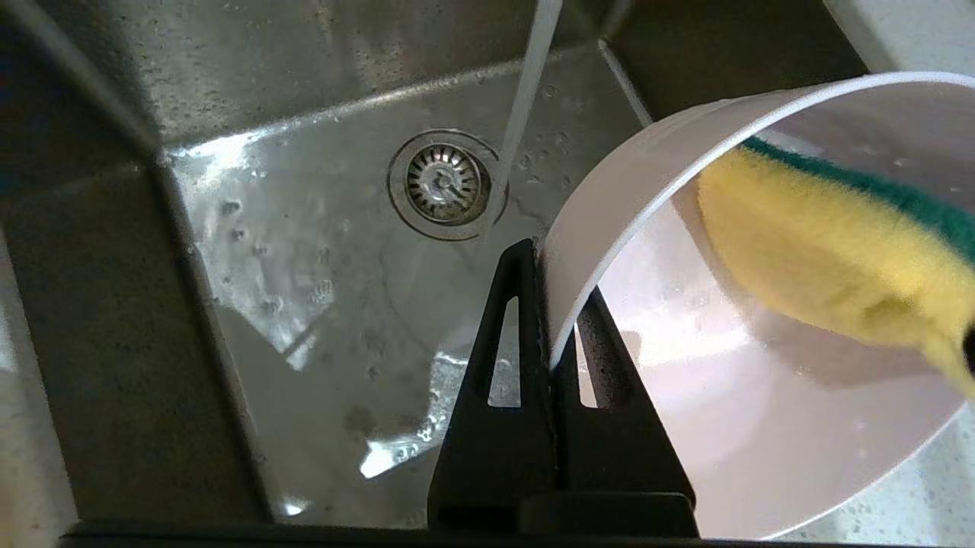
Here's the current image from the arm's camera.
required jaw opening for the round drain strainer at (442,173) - 0.074 m
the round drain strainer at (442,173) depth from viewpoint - 0.495 m
